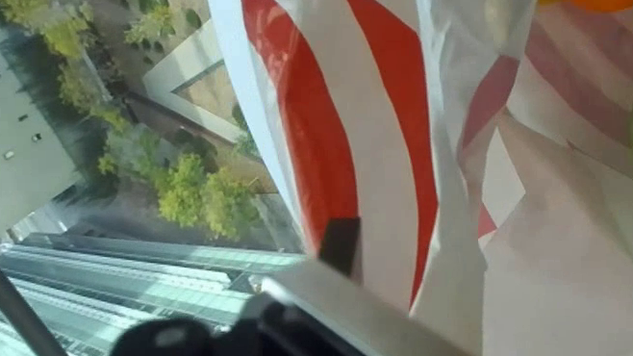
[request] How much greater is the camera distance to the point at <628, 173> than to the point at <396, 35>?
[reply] ~0.099 metres.
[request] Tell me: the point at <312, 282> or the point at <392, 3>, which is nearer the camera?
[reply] The point at <312, 282>.
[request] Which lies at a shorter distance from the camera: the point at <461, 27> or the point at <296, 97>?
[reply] The point at <461, 27>.
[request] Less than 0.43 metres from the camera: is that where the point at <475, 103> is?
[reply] Yes.
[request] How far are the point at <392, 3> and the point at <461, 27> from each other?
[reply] ~0.055 metres.
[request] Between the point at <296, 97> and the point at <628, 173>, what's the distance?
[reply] ~0.199 metres.
